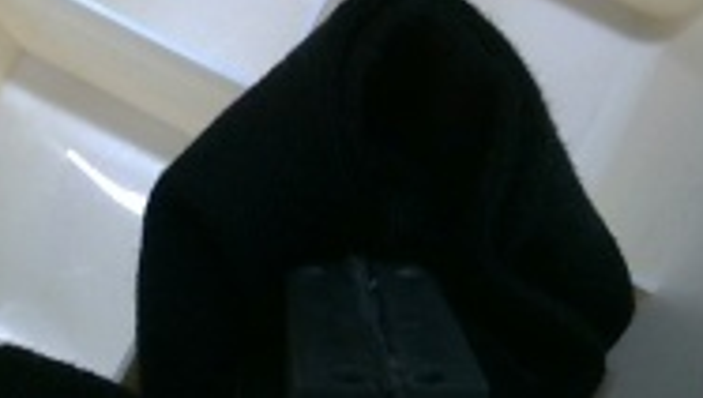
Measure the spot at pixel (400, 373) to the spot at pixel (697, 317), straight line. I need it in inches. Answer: approx 1.6 in
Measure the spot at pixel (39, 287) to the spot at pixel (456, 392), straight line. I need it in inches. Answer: approx 4.0 in
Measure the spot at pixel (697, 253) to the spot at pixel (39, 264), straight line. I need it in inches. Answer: approx 4.4 in
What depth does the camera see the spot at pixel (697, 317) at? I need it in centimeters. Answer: I'd say 9.7 cm.
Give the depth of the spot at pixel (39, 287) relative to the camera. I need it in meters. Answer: The spot at pixel (39, 287) sits about 0.150 m away.
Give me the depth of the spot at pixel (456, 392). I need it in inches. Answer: About 3.0 in.
